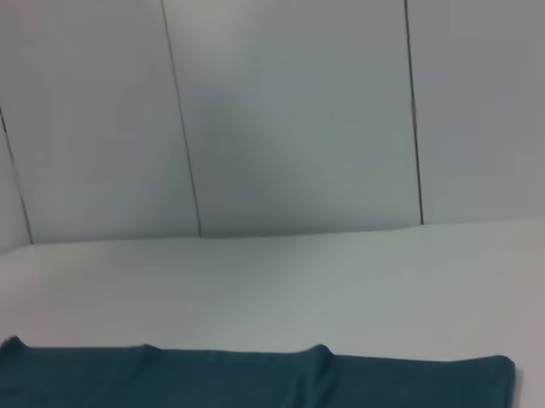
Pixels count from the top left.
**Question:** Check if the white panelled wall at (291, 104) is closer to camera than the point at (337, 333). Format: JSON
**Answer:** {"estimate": false}

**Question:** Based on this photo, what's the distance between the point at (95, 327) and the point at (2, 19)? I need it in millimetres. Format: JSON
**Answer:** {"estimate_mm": 659}

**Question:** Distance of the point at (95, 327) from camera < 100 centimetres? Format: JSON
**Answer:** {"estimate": true}

